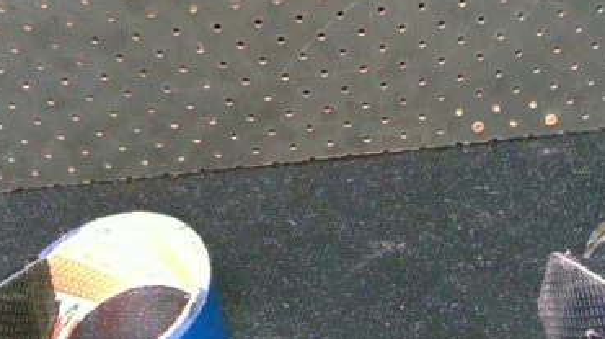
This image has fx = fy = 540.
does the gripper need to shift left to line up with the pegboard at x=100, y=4 yes
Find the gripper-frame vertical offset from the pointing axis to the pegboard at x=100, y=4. down 1.1 in
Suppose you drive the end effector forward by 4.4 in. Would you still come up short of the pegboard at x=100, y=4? yes
